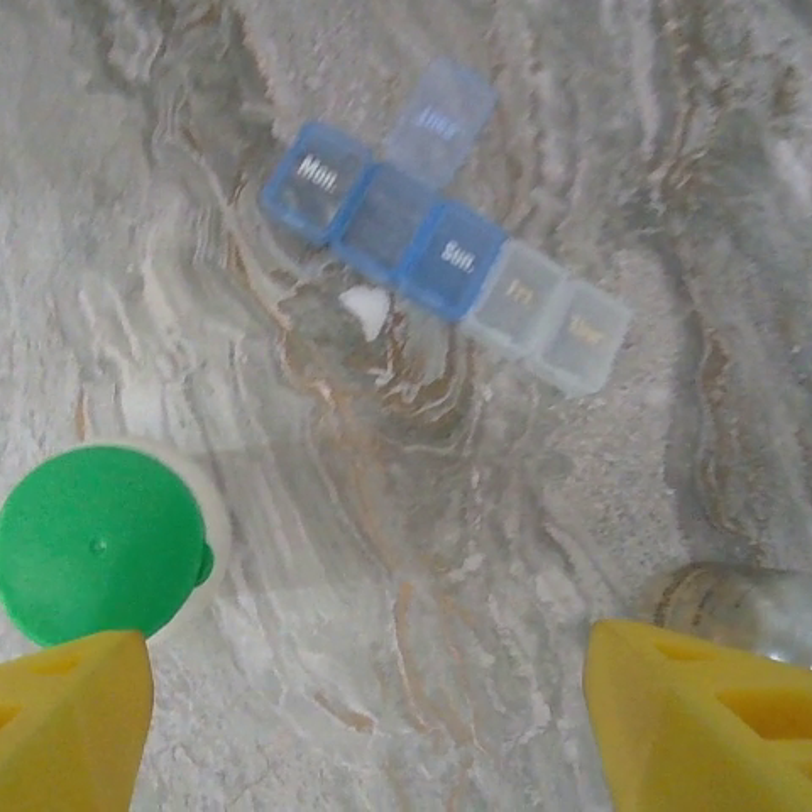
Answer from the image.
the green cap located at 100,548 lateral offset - left by 5.0 centimetres
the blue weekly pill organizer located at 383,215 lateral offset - right by 0.8 centimetres
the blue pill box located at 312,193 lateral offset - left by 1.8 centimetres
